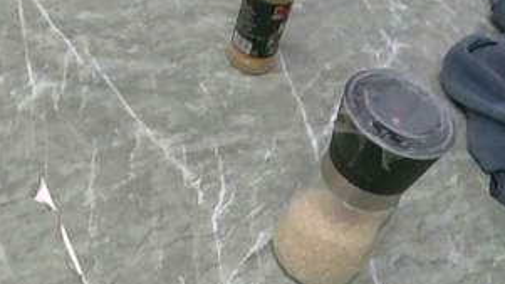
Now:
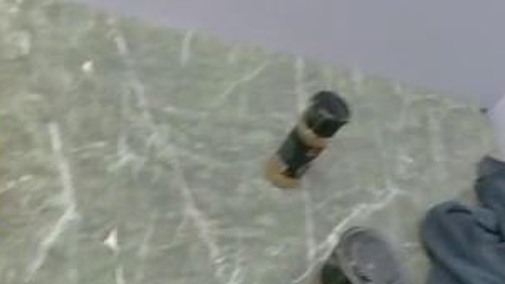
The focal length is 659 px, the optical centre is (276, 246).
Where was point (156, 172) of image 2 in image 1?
[84, 95]
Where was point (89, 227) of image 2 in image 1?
[9, 186]
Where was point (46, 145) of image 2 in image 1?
out of view
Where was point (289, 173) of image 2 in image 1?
[257, 53]
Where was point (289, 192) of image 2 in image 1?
[265, 78]
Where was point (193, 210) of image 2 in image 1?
[146, 130]
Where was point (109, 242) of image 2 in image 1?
[41, 198]
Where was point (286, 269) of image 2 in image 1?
[287, 172]
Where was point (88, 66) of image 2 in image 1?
out of view
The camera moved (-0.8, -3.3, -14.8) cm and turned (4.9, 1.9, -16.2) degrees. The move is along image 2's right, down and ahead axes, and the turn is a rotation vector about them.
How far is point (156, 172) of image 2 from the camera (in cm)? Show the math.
In image 1: (84, 95)
Lens distortion: small
With the camera's turn undone = (84, 95) rotated by (-4.9, -1.9, 16.2) degrees = (106, 102)
Shift in y = 102 - 172 = -70 px
Pixels from centre = 102 - 246 = -144 px
Depth = (focal length * move down - pixels from centre * move ahead) / shift = (659 * (-3.3) - (-144) * (-14.8)) / (-70) = (-2174.7 - 2131.2) / (-70) = -4305.9 / (-70) = 61.5 cm
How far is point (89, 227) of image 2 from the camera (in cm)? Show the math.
In image 1: (9, 186)
Lens distortion: small
With the camera's turn undone = (9, 186) rotated by (-4.9, -1.9, 16.2) degrees = (6, 166)
Shift in x = 6 - 89 = -83 px
Pixels from centre = 6 - 276 = -270 px
Depth = (focal length * move right - pixels from centre * move ahead) / shift = (659 * (-0.8) - (-270) * (-14.8)) / (-83) = (-527.2 - 3996) / (-83) = -4523.2 / (-83) = 54.5 cm
